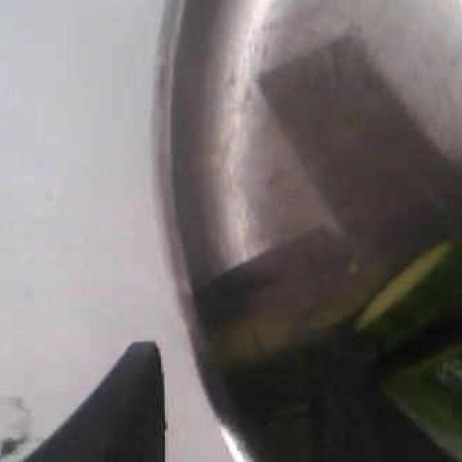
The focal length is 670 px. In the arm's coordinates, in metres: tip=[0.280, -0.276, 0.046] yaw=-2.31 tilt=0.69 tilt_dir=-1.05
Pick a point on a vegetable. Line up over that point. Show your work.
Vegetable: at (387, 321)
Where the gripper would land: (212, 395)
Offset right in the image: about 0.032 m
Offset up in the image: about 0.014 m
Image right, in the arm's axes = (cos(yaw), sin(yaw)) = (cos(-2.31), sin(-2.31)) = (-0.674, -0.739)
Image up, in the arm's axes = (-sin(yaw), cos(yaw)) = (0.739, -0.674)
Move = offset right * image right + offset up * image up = 0.032 * (-0.674, -0.739) + 0.014 * (0.739, -0.674) = (-0.011, -0.033) m
New position = tip + move = (0.280, -0.276) + (-0.011, -0.033) = (0.269, -0.309) m
Length of the move = sqrt((-0.011)^2 + (-0.033)^2) = 0.035 m
Lined up before the move (within 0.02 m)? 0.035 >= 0.02, so no
